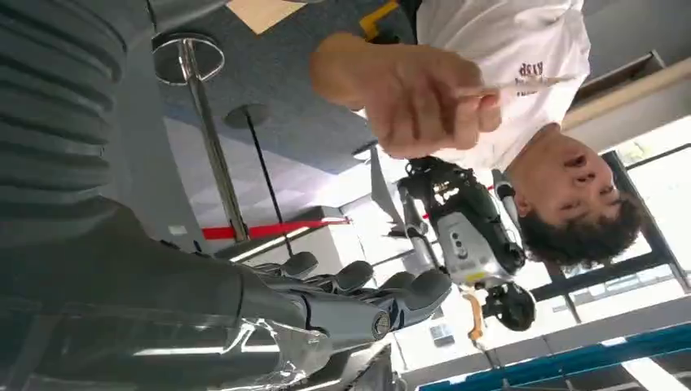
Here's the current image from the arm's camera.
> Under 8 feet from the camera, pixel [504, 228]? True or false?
true
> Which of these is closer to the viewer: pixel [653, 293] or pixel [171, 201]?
pixel [171, 201]
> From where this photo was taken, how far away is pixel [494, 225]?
about 5.4 feet
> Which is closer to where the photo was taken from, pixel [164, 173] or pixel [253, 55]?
pixel [164, 173]
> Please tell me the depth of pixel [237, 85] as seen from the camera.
about 6.5 feet
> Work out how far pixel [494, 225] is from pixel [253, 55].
about 4.8 feet
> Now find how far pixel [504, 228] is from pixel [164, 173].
about 4.8 feet
